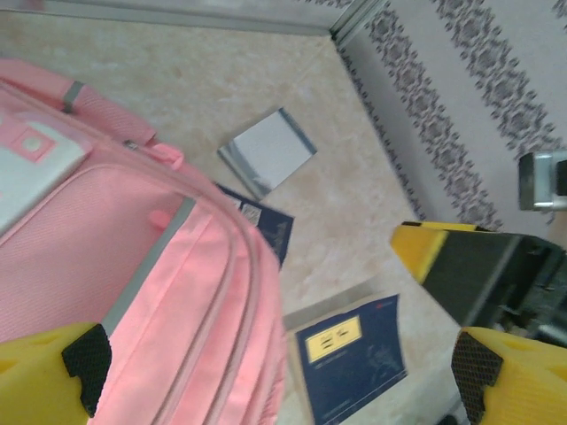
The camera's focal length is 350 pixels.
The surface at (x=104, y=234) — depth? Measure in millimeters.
283 mm

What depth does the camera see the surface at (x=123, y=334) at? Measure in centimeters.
20.5 cm

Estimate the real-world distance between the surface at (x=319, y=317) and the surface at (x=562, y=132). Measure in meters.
0.466 m

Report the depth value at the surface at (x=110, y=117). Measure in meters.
0.357 m

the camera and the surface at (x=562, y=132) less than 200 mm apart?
no

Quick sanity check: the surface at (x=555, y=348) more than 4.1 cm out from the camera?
yes

